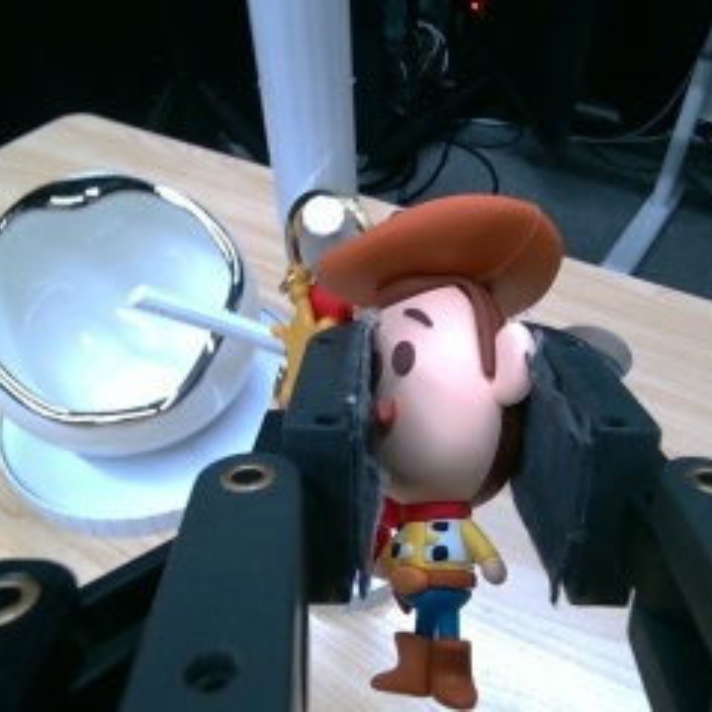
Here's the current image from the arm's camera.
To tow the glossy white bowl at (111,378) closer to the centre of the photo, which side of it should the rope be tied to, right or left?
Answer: right
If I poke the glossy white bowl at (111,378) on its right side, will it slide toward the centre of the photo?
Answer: no
